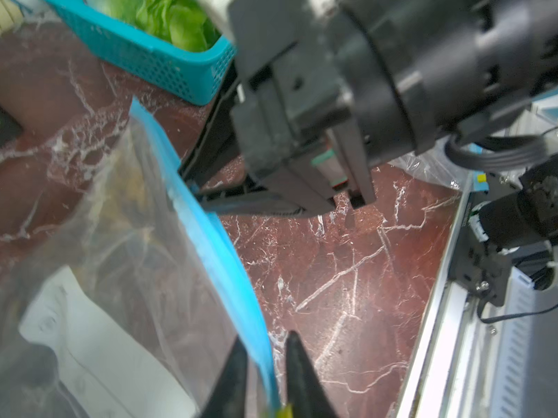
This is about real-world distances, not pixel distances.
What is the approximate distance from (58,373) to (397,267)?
388 millimetres

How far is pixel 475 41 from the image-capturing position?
64mm

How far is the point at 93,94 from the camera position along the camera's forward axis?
0.32 meters

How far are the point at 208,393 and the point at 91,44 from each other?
43.7cm

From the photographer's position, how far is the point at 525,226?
0.965 ft

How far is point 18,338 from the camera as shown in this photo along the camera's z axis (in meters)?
0.21

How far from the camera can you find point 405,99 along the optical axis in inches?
2.75

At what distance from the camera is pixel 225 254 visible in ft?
0.32

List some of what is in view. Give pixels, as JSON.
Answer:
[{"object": "clear zipper bag", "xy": [134, 254]}]

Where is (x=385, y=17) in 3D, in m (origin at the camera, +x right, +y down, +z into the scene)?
(0.030, -0.052, 0.069)

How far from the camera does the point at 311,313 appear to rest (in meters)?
0.28

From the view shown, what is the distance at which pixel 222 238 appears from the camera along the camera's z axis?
0.10 m

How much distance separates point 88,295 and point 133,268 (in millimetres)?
48

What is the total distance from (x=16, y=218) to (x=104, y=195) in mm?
91

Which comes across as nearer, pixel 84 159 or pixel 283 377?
pixel 283 377

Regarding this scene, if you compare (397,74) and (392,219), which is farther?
(392,219)

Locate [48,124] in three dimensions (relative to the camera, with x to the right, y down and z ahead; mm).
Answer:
(-306, -105, 292)

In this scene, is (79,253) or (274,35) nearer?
(274,35)
